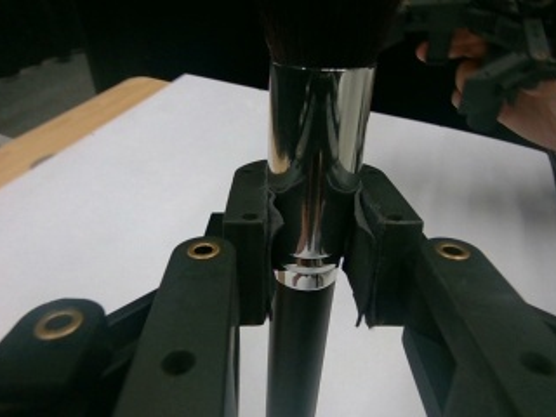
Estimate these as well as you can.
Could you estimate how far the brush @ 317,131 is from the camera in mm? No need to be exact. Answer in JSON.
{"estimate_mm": 78}
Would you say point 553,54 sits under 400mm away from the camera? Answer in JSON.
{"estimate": true}
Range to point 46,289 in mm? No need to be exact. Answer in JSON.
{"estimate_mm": 271}
